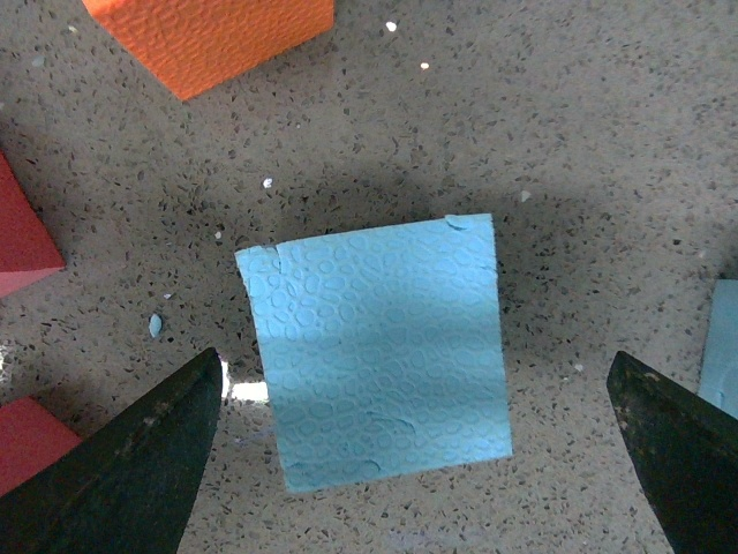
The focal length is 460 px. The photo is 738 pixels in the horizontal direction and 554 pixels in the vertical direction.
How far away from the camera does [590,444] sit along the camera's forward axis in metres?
0.176

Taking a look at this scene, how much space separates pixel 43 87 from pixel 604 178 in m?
0.199

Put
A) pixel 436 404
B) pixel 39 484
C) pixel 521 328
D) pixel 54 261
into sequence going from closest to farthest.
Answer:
pixel 39 484
pixel 436 404
pixel 54 261
pixel 521 328

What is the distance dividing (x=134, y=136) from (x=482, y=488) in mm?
178

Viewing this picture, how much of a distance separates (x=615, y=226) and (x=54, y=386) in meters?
0.209

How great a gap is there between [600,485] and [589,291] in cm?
7.6

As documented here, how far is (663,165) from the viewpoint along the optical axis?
0.174 meters

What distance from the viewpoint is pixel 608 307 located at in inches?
6.87

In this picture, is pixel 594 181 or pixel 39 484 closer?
pixel 39 484

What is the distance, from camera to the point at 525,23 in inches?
6.55

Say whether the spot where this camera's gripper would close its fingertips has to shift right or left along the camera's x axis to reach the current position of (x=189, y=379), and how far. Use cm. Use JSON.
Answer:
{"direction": "left", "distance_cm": 4.4}

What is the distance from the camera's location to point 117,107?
0.154 meters

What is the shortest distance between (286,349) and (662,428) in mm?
75

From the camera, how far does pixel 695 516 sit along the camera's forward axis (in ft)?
0.253

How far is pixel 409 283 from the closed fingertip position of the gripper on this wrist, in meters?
0.019

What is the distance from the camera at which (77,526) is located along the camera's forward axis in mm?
58

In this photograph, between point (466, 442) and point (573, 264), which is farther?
point (573, 264)

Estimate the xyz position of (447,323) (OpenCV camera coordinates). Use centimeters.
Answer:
(1.8, 0.9, 10.5)

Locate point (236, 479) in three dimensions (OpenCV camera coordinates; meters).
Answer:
(-0.047, 0.070, 0.164)

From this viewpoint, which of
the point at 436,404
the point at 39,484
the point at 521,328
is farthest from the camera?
the point at 521,328

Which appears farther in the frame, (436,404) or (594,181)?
(594,181)

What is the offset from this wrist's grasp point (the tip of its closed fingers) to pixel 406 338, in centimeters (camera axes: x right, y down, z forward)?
(-0.2, -0.6, 0.3)

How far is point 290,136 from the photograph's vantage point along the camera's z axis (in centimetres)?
16.0

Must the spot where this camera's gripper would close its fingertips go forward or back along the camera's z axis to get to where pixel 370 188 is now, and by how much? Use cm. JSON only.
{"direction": "forward", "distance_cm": 6.1}

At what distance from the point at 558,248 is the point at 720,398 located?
0.268ft

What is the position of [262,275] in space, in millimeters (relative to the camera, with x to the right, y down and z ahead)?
(-23, -2, 100)

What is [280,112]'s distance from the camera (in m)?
0.159
